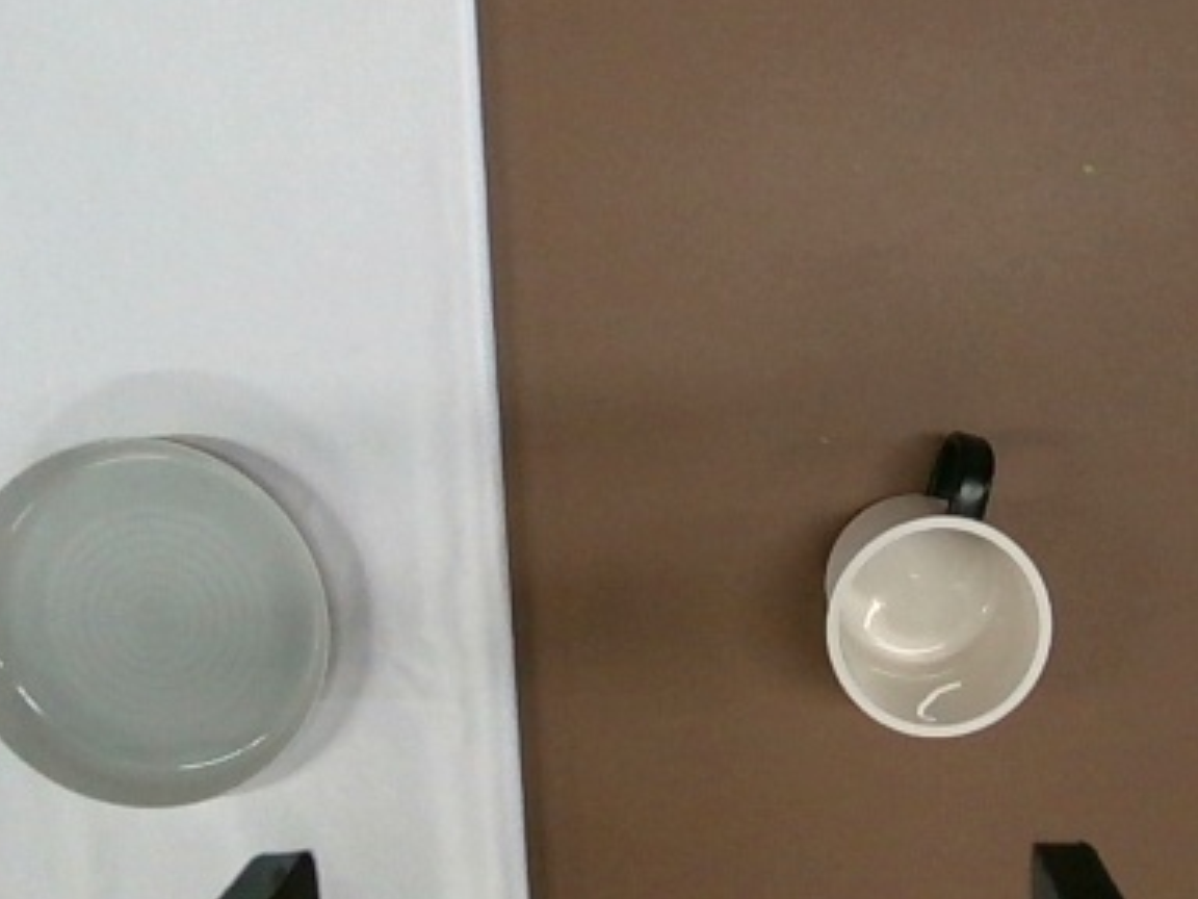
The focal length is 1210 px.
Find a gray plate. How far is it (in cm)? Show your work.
Pixel: (141, 625)
Opposite edges: (5, 487), (272, 754)
Apparent span = sqrt((272 - 5)^2 + (754 - 487)^2) = 378 px
Physical span: about 18.4 cm
Distance from the camera = focal length * physical span / apparent span = 1210 * 18.4 / 378 = 58.9 cm
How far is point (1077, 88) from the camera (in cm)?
56.1
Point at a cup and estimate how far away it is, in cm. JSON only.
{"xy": [940, 613], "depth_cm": 58.7}
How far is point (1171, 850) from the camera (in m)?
0.605
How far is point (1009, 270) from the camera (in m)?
0.573
